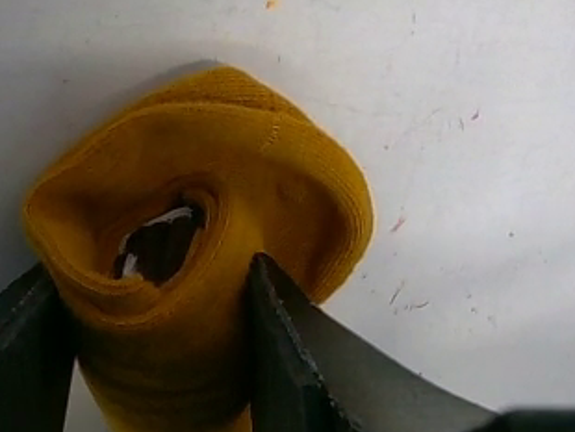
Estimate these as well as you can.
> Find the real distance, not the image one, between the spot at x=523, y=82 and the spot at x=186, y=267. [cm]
15.4 cm
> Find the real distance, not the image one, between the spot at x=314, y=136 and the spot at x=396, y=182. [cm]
7.3 cm
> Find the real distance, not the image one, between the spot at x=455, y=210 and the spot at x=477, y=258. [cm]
3.2 cm
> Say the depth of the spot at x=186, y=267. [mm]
129 mm
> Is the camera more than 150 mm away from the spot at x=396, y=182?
Yes
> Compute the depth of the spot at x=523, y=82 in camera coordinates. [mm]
241 mm
